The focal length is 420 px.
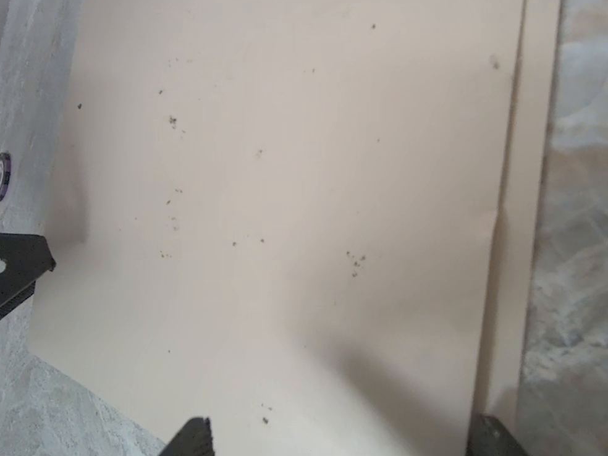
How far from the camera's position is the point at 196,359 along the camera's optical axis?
0.547 ft

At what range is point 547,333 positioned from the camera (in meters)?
0.091

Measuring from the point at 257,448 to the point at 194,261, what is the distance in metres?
0.068

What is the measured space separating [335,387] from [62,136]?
262mm

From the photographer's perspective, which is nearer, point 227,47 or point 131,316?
point 227,47

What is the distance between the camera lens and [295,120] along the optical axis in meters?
0.138

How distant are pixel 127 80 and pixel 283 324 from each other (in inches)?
6.20

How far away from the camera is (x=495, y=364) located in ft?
0.320

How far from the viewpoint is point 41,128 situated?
1.133 ft

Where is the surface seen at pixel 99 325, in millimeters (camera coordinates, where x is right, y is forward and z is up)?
(-104, 229, -46)

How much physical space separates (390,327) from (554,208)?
0.167 ft

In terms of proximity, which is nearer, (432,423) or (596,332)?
(596,332)

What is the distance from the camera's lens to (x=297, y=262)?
0.444 ft

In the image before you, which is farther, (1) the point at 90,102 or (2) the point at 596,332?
(1) the point at 90,102

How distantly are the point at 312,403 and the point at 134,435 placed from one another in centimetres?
11.2

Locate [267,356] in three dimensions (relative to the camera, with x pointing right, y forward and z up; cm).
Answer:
(-1.1, 14.3, -3.9)

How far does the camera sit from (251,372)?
14.7cm

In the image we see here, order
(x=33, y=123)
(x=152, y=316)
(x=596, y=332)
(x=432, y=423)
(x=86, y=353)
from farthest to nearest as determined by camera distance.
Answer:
(x=33, y=123)
(x=86, y=353)
(x=152, y=316)
(x=432, y=423)
(x=596, y=332)

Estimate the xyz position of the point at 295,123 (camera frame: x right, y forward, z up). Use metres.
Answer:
(-0.003, 0.138, 0.033)

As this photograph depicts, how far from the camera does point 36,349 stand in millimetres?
288

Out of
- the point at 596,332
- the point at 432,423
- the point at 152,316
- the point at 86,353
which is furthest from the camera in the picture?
the point at 86,353

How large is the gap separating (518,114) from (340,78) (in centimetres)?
5.4

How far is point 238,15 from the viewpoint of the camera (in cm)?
16.3
